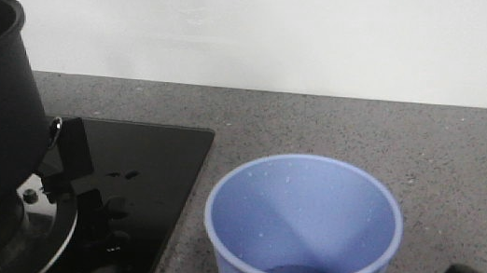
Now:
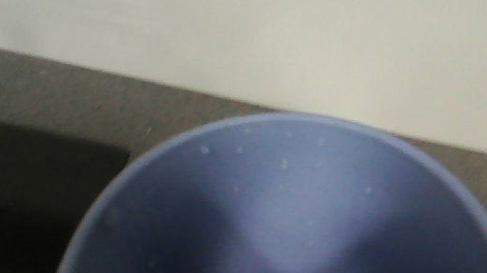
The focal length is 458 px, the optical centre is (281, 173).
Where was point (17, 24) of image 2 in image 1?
[116, 56]
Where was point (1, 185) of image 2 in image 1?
[128, 162]
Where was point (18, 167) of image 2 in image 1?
[136, 149]
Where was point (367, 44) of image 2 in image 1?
[390, 30]
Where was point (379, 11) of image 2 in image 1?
[396, 2]
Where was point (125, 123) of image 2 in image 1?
[206, 116]
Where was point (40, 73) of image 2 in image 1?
[138, 89]
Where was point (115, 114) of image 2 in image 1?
[198, 110]
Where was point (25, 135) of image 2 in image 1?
[137, 129]
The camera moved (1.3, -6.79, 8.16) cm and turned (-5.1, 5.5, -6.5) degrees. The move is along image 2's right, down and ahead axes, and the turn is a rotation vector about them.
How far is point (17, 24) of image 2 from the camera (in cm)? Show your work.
In image 1: (116, 56)
Lens distortion: small
Corrected for the turn = (116, 56) rotated by (5.1, -5.5, 6.5) degrees = (77, -16)
Shift in x = 77 − 17 = 60 px
Pixels from centre = 77 − 281 = -204 px
Depth = (focal length × move right − pixels from centre × move ahead) / shift = (458 × 1.3 − (-204) × 8.16) / 60 = (595.4 − (-1664.64)) / 60 = 2260.04 / 60 = 37.7 cm
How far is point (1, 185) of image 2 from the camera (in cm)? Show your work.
In image 1: (128, 162)
Lens distortion: small
Corrected for the turn = (128, 162) rotated by (5.1, -5.5, 6.5) degrees = (81, 99)
Shift in y = 99 − 185 = -86 px
Pixels from centre = 99 − 173 = -74 px
Depth = (focal length × move down − pixels from centre × move ahead) / shift = (458 × (-6.79) − (-74) × 8.16) / (-86) = (-3109.82 − (-603.84)) / (-86) = -2505.98 / (-86) = 29.1 cm
